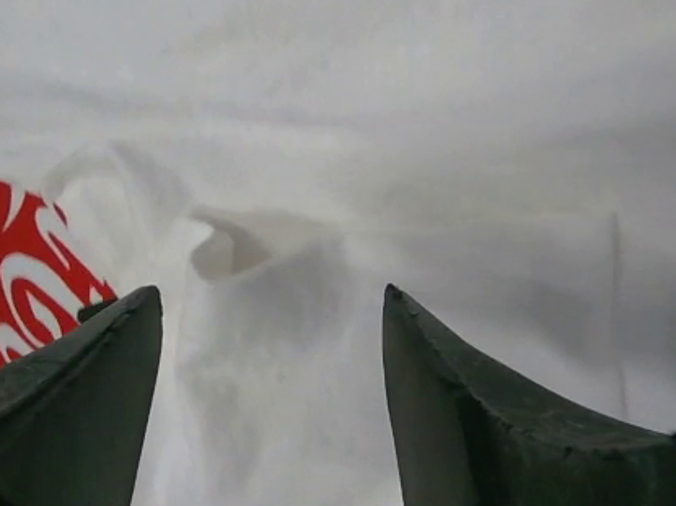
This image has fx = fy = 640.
**Question:** Does the cloth @ x=272, y=126 lie closer than 0.033 m to the tips of the claw? Return JSON.
**Answer:** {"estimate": false}

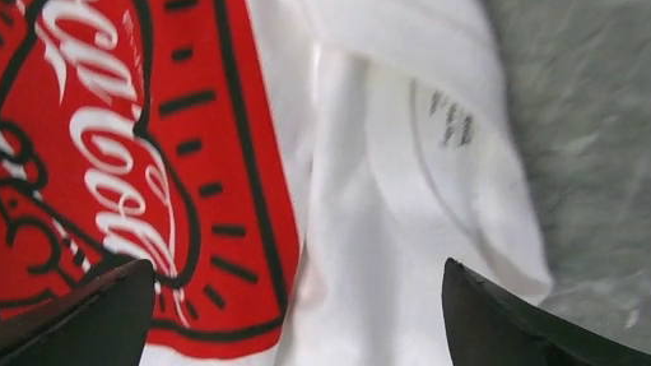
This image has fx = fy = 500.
**Question:** Does the white cloth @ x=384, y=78 lie closer than 0.2 m to the tips of the claw? Return JSON.
**Answer:** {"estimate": true}

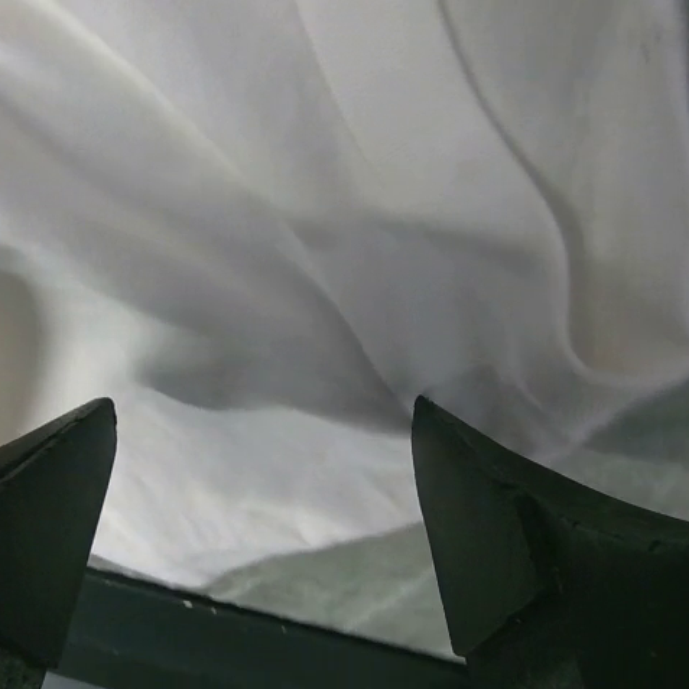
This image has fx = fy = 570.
**Question:** Does the white cloth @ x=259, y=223 lie closer than 0.1 m to the tips of the claw? Return JSON.
**Answer:** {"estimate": true}

